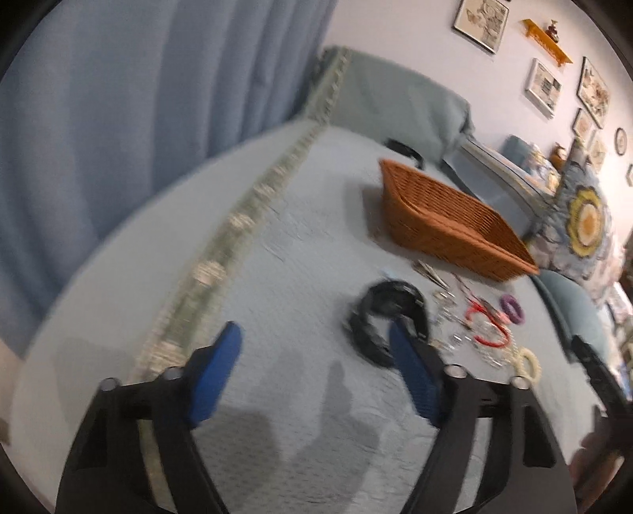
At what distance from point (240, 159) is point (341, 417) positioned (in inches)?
17.44

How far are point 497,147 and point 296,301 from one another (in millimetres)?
1659

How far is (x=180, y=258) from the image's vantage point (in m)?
0.205

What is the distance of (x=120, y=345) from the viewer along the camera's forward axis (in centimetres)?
12.9

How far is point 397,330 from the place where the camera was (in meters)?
0.103

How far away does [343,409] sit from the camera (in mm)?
142

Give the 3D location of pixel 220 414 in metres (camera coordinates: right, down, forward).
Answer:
(-0.059, 0.095, 0.120)

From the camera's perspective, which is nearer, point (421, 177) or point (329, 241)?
point (329, 241)

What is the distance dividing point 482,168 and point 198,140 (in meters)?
0.982

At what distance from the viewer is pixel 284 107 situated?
0.774 meters

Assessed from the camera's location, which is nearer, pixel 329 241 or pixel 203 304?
pixel 203 304

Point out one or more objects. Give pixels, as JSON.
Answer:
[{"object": "black band", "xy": [380, 312]}]

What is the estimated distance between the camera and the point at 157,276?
0.604 ft

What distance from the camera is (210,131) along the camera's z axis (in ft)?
1.660

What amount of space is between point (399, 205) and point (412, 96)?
107.1cm

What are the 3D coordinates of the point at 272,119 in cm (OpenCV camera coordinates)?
(-15.8, -50.9, 75.9)

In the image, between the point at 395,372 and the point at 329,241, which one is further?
the point at 329,241

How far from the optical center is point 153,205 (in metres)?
0.265
